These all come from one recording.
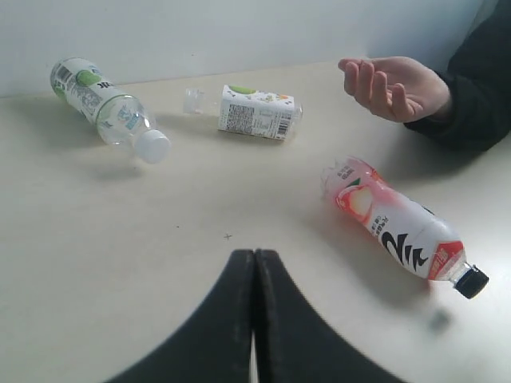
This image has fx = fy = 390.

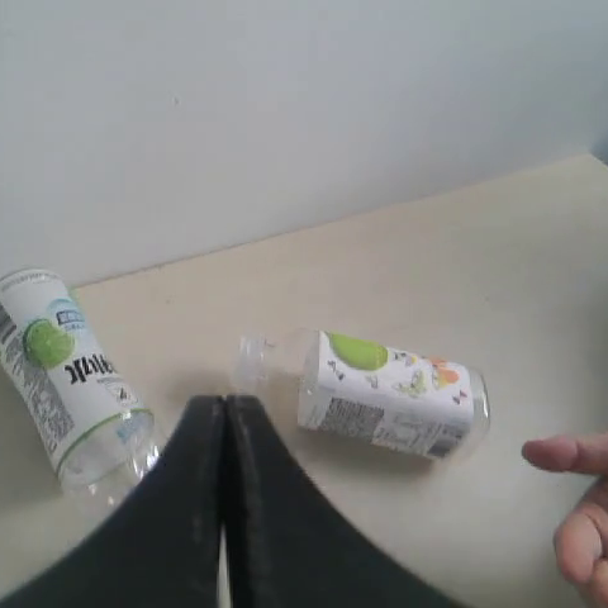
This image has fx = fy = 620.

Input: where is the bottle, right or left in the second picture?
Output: right
